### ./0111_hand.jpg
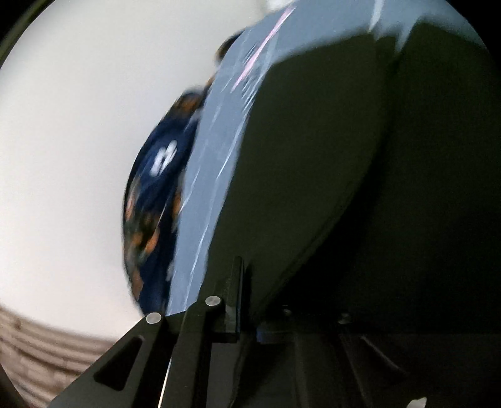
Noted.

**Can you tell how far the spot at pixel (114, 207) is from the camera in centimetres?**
52.0 centimetres

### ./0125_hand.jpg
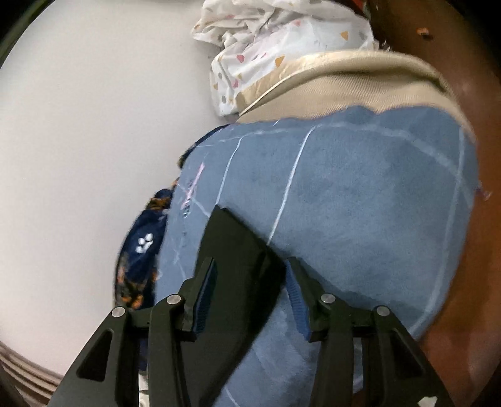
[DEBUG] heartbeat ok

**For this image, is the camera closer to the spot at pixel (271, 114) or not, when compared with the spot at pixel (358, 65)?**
no

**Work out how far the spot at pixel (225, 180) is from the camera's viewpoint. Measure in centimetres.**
25.7 centimetres

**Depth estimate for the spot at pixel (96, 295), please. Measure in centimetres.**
60.1 centimetres

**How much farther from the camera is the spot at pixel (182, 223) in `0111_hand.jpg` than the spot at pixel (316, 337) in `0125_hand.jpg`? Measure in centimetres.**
33.9 centimetres

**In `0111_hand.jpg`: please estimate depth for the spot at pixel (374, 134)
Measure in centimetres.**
6.7 centimetres

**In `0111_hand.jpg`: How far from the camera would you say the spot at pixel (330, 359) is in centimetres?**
4.5 centimetres

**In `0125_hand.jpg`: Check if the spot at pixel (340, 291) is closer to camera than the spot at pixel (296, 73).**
yes

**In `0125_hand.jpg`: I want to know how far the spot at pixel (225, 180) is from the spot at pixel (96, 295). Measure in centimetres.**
84.0 centimetres

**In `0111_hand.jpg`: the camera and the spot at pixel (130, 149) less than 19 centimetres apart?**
no

